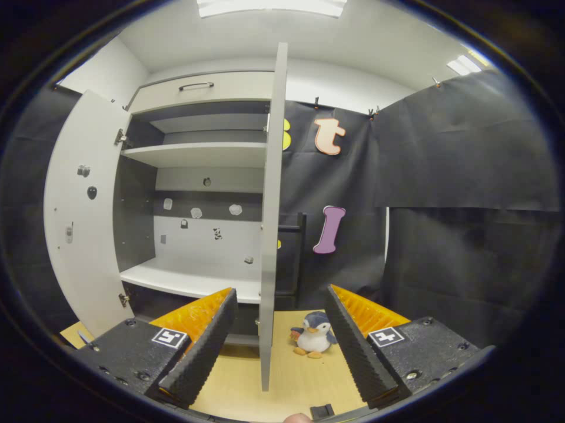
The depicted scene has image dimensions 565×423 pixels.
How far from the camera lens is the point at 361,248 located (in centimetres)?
100.1

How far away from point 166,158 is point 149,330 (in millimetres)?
637

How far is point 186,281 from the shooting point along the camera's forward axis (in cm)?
53.7

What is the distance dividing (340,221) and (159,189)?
919 mm

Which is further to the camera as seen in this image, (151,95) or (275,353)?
(275,353)

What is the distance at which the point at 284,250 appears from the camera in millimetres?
987

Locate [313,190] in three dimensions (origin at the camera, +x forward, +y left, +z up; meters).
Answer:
(1.018, -0.172, 0.129)

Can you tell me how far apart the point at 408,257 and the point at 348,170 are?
619 mm

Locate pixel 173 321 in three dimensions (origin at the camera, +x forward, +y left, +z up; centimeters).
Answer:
(8.2, 6.6, -7.5)

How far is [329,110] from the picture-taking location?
1074mm

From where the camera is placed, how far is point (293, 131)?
1029mm

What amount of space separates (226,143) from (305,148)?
0.681 metres

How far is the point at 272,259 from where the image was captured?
0.199m

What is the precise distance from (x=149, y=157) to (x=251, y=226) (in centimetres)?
49.9

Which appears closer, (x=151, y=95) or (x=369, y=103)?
(x=151, y=95)

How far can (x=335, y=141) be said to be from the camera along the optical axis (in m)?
1.033

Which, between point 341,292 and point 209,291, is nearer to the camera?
point 341,292

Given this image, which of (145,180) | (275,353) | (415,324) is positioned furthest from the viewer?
(145,180)

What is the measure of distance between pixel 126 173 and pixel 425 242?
4.031 ft

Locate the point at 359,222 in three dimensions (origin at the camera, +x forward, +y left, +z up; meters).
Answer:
(1.014, -0.440, -0.073)

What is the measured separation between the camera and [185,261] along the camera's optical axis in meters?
0.726

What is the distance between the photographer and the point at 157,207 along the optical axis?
2.203 ft

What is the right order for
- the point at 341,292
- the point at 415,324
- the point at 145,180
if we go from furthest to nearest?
the point at 145,180 > the point at 341,292 > the point at 415,324
